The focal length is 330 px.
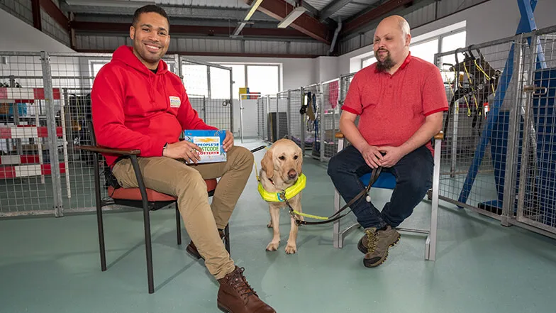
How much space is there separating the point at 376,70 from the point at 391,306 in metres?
1.50

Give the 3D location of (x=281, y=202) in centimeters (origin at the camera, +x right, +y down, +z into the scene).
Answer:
(3, 33, 240)

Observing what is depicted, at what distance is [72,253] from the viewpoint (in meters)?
2.46

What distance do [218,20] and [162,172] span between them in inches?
483

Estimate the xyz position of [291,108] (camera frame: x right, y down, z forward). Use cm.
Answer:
(35, -127, 890)

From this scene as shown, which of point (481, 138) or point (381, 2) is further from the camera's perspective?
point (381, 2)

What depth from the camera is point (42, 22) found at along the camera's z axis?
30.2 ft

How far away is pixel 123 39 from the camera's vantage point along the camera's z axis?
1262 centimetres

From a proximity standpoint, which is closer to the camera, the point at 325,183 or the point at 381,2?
the point at 325,183

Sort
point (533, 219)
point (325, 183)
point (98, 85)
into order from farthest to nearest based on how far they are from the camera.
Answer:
point (325, 183) > point (533, 219) > point (98, 85)

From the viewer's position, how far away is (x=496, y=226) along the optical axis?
114 inches

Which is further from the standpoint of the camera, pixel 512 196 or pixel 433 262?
pixel 512 196

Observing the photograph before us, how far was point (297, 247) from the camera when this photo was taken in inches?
98.5

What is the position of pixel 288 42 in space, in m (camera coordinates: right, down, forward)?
(0.43, -4.76, 13.90)

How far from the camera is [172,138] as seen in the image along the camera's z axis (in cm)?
214

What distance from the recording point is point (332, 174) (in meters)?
2.27

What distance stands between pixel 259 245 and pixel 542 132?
2535 millimetres

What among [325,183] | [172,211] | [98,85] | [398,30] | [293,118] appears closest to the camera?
[98,85]

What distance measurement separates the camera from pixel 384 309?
1.68 meters

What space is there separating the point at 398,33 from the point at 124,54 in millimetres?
1727

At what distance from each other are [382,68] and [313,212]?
1.71m

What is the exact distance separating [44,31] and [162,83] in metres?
9.57

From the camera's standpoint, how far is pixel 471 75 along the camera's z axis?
346 centimetres
